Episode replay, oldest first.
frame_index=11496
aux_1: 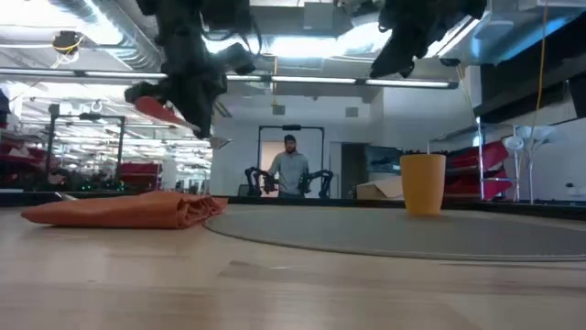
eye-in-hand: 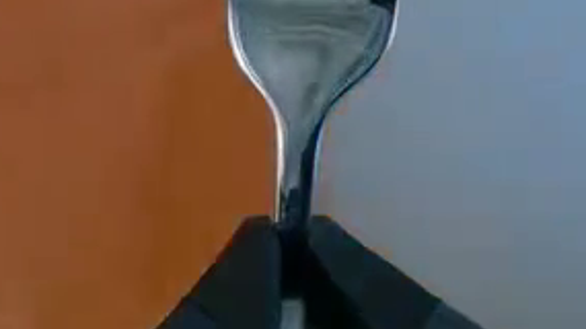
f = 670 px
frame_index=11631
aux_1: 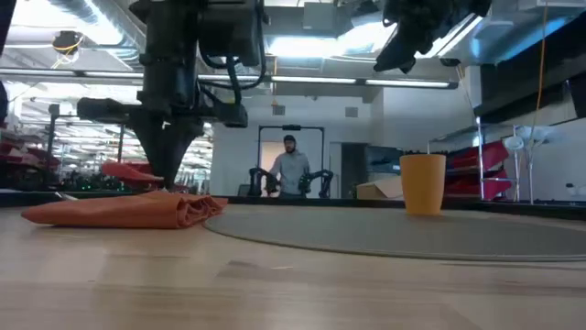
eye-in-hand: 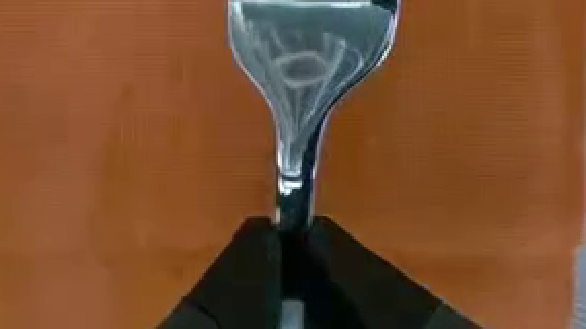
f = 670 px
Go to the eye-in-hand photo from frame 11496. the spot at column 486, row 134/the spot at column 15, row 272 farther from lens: spot at column 486, row 134
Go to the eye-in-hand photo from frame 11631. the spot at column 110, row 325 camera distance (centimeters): 13
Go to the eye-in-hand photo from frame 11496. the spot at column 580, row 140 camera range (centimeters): 26
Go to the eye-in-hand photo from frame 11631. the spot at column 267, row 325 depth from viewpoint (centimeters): 7
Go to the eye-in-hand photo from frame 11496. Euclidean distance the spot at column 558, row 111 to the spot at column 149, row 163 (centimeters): 15
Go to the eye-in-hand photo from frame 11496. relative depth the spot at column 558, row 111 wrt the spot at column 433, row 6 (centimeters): 3
